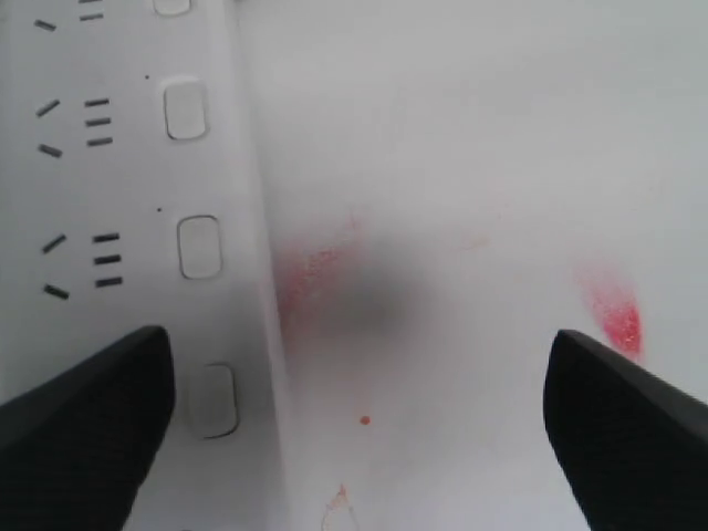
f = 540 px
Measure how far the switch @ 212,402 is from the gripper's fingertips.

4.7 cm

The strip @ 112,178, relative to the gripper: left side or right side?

Left

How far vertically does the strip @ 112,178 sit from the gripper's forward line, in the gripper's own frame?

3.6 cm up

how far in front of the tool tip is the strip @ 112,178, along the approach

5.4 cm

